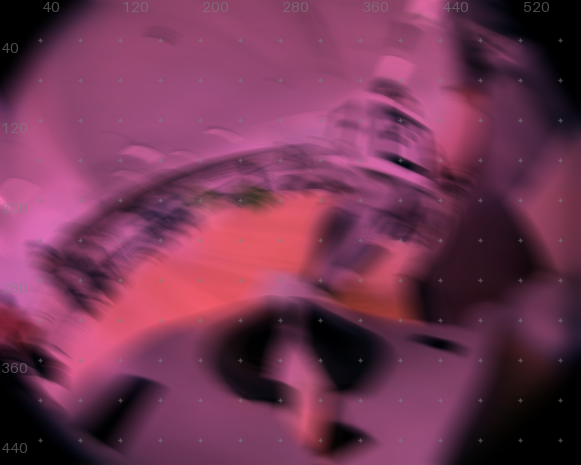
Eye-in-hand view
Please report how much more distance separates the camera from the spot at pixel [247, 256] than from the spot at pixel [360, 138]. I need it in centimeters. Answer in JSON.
{"value_cm": 22.9}
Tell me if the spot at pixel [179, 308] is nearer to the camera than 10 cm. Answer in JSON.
{"value": false}
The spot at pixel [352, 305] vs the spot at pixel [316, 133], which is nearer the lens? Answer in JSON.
{"value": "spot at pixel [352, 305]"}
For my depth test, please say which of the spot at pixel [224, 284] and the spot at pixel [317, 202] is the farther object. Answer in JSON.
{"value": "spot at pixel [317, 202]"}
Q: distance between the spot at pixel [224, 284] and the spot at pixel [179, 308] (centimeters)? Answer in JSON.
{"value_cm": 11.0}
